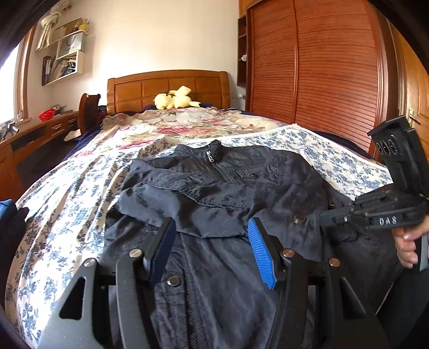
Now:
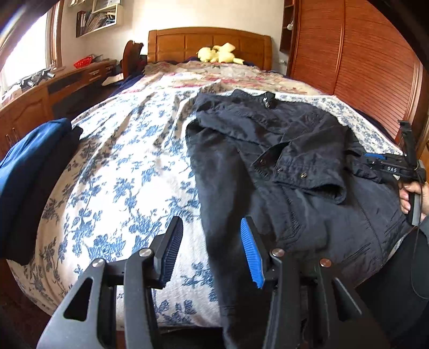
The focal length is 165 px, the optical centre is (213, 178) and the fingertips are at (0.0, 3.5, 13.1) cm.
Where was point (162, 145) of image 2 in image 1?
[86, 237]
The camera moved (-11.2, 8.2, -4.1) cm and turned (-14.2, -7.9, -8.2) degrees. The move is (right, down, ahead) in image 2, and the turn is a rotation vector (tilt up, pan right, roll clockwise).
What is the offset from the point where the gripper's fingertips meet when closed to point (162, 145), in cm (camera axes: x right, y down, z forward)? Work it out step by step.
In image 1: (86, 237)
Lens distortion: too large to triangulate
Estimated depth ≈ 30.9 cm
Right of the camera ≈ -9.9 cm
Down from the camera ≈ -6.6 cm
Offset = (right, down, depth) − fingertips = (-9.9, -6.6, 30.9) − (0.0, 3.5, 13.1) = (-9.9, -10.1, 17.8) cm
Between the fingers? no
